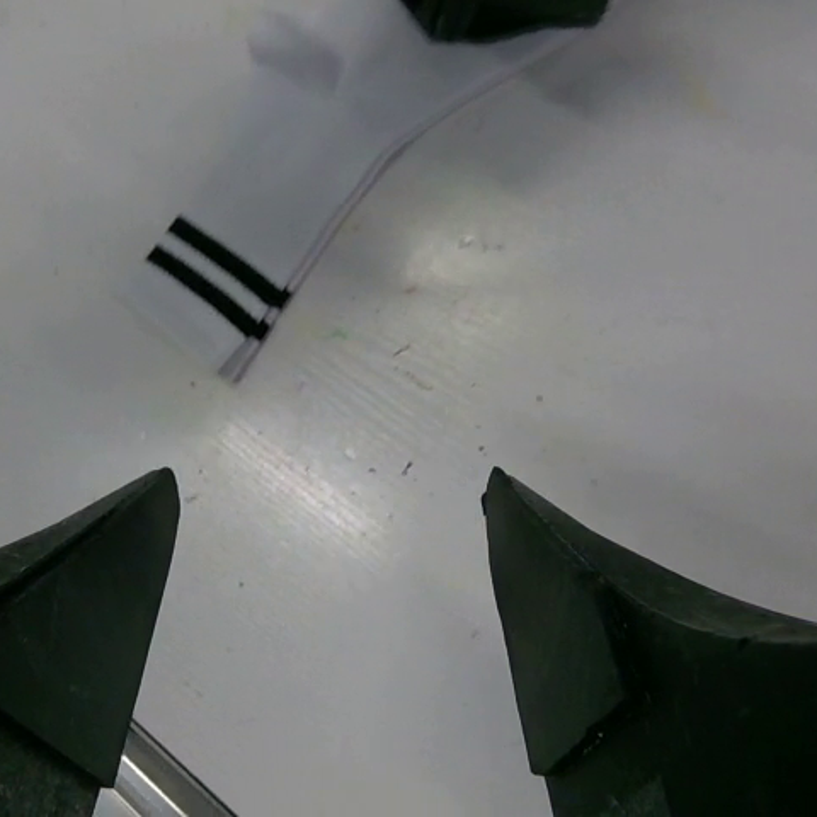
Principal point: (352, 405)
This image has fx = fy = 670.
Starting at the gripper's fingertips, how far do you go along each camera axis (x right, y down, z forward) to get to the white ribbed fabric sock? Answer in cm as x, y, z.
[0.3, -17.5, 17.6]
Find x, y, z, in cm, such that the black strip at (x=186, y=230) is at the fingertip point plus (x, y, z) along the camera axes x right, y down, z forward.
[-8.1, -10.9, 19.9]
